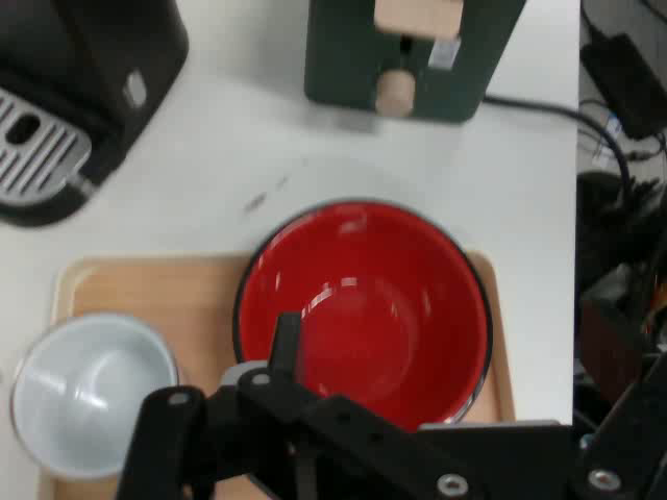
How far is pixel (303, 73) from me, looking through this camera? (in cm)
around 50.3 centimeters
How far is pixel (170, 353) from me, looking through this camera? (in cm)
around 38.8 centimeters
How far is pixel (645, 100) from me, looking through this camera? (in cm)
around 114.0 centimeters
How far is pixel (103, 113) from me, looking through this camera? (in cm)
around 43.7 centimeters
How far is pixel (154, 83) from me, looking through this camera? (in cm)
around 46.0 centimeters
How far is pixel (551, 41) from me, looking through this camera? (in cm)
around 53.0 centimeters
